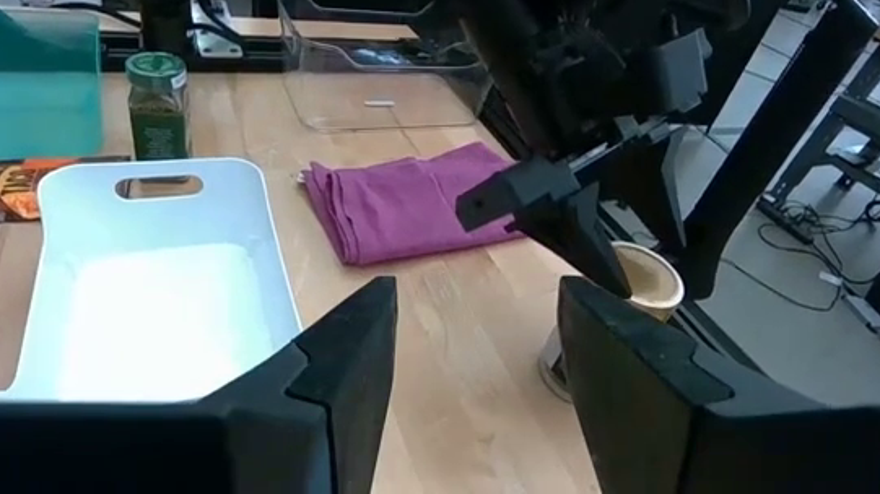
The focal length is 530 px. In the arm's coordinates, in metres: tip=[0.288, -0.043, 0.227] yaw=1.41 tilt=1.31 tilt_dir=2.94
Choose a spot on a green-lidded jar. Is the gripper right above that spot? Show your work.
Green-lidded jar: pixel (156, 70)
Where the gripper would land: below the image
Offset right in the image ≈ -0.211 m
Offset up in the image ≈ 0.323 m
Image right, in the arm's axes = (cos(yaw), sin(yaw)) = (cos(1.41), sin(1.41)) = (0.160, 0.987)
Image up, in the arm's axes = (-sin(yaw), cos(yaw)) = (-0.987, 0.160)
Move = offset right × image right + offset up × image up = -0.211 × (0.160, 0.987) + 0.323 × (-0.987, 0.160) = (-0.353, -0.157) m
Goal = tip + move = (0.288, -0.043) + (-0.353, -0.157) = (-0.065, -0.200) m
Distance to move = √((-0.353)² + (-0.157)²) = 0.386 m
Lined up (within 0.02 m)? 0.386 ≥ 0.02, so no
